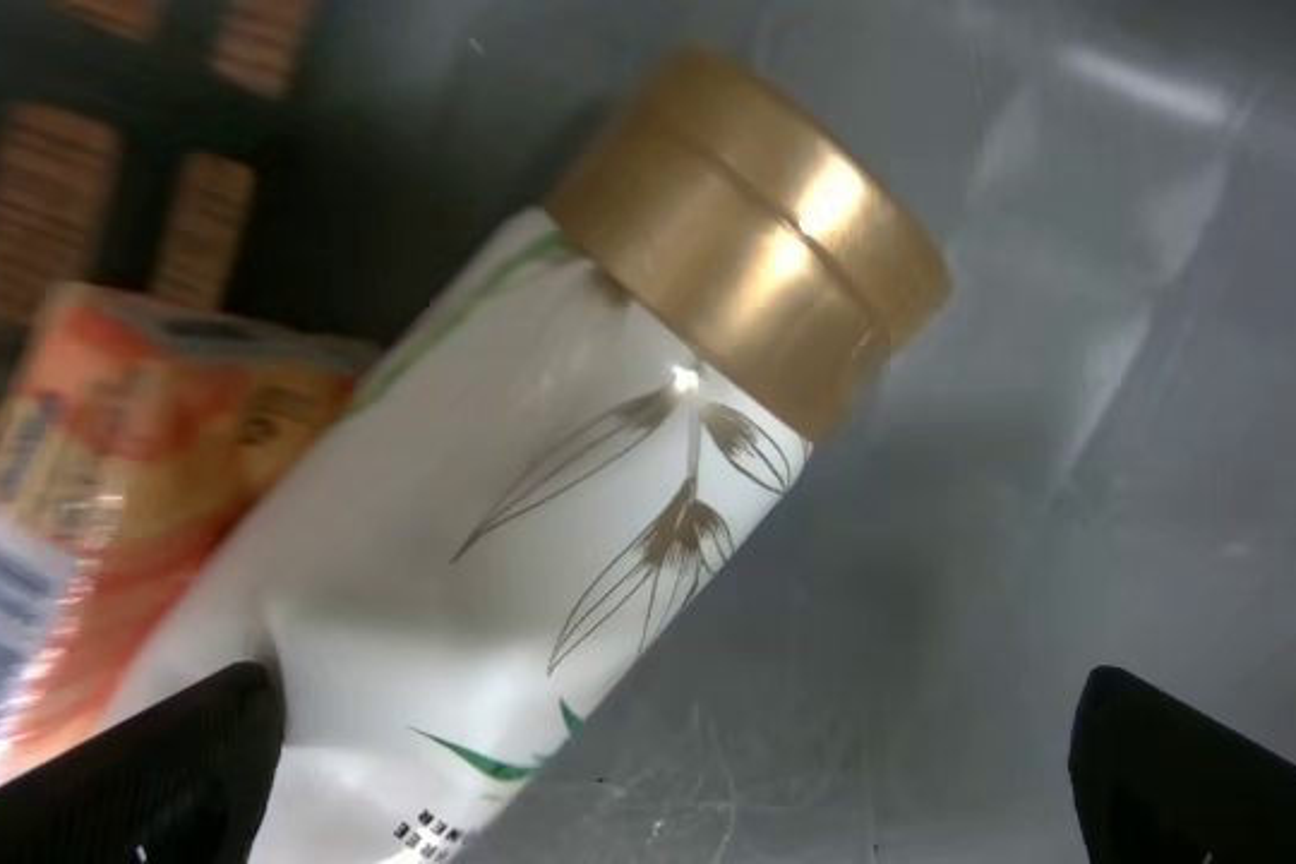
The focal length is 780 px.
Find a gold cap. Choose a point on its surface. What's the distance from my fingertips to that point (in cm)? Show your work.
Where the fingertips would meet: pixel (654, 710), depth ~ 9.5 cm
Gold cap: pixel (757, 219), depth ~ 8.0 cm
Ahead = object depth - fingertip depth = 8.0 - 9.5 = -1.5 cm
Right of the fingertips ~ 1.1 cm
Down from the fingertips ~ -5.6 cm
Distance = sqrt(ahead**2 + right**2 + down**2) = sqrt((-1.5)**2 + 1.1**2 + (-5.6)**2) = 5.9 cm
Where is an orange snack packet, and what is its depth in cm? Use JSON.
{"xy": [73, 529], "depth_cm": 8.9}
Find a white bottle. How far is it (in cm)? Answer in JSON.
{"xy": [541, 529], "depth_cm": 8.5}
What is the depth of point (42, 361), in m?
0.088
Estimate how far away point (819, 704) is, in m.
0.139
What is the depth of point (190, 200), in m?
0.110
